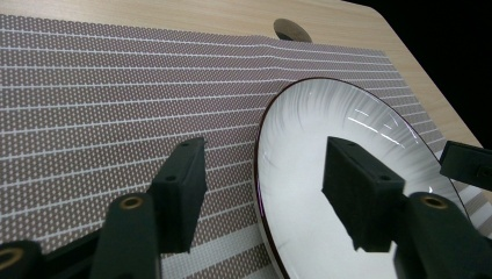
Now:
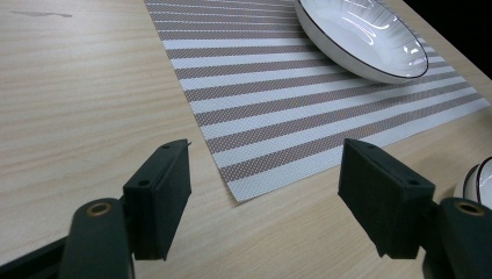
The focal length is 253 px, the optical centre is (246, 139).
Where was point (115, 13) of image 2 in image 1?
out of view
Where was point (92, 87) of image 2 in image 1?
out of view
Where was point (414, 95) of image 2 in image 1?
out of view
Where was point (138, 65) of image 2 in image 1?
out of view
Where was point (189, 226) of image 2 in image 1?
out of view
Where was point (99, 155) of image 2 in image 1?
out of view
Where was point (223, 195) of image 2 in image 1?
out of view
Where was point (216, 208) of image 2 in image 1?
out of view
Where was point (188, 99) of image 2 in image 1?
out of view
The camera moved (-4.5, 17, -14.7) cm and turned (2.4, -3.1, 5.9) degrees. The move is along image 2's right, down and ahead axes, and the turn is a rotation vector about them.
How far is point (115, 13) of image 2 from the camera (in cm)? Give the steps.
Same point in image 1: out of view, so can't triangulate
Estimated depth: about 21.2 cm
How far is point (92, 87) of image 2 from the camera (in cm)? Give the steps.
Same point in image 1: out of view, so can't triangulate
Estimated depth: about 16.7 cm
